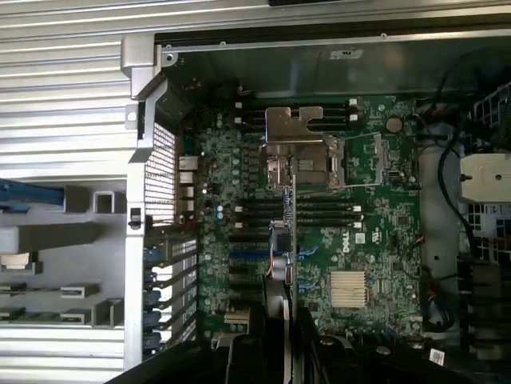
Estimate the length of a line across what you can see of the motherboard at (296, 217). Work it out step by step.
Actual size ≈ 29.1 cm
Edges: (194, 219), (419, 215)
Size in the image = √((419 − 194)² + (219 − 215)²) = 225 px
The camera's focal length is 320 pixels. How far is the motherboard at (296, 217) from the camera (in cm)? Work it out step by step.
Depth = focal length × actual size / size in the image = 320 × 29.1 / 225 = 41.4 cm
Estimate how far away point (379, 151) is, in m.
0.407
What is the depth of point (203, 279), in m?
0.420
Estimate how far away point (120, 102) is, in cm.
46.8
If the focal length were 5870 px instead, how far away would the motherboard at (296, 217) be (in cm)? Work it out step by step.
Depth = focal length × actual size / size in the image = 5870 × 29.1 / 225 = 759.2 cm
